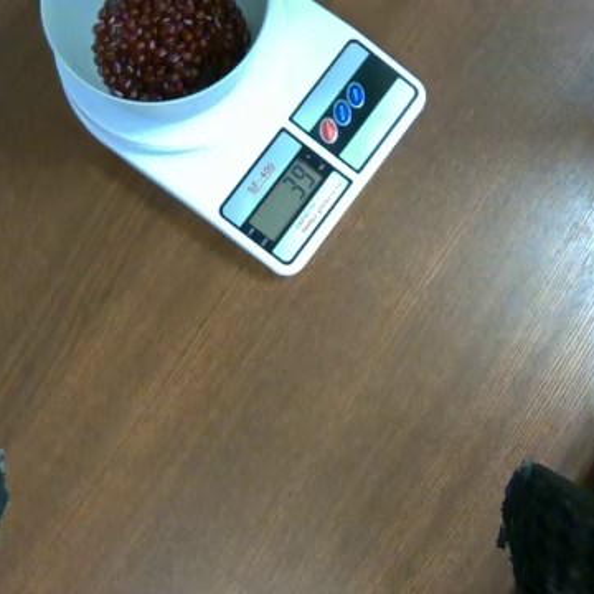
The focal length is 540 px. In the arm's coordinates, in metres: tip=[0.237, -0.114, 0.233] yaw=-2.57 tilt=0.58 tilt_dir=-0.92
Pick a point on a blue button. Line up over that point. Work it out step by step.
Blue button: at (355, 91)
Going straight down, the gripper lands at: (280, 398)
Gap right in the image ≈ 0.047 m
Gap up in the image ≈ 0.193 m
Image right, in the arm's axes = (cos(yaw), sin(yaw)) = (cos(-2.57), sin(-2.57)) = (-0.841, -0.541)
Image up, in the arm's axes = (-sin(yaw), cos(yaw)) = (0.541, -0.841)
Move = gap right × image right + gap up × image up = 0.047 × (-0.841, -0.541) + 0.193 × (0.541, -0.841) = (0.065, -0.188) m
Target = tip + move = (0.237, -0.114) + (0.065, -0.188) = (0.302, -0.302) m
Length of the move = √(0.065² + (-0.188)²) = 0.199 m
Already lined up (within 0.02 m)? 0.199 ≥ 0.02, so no
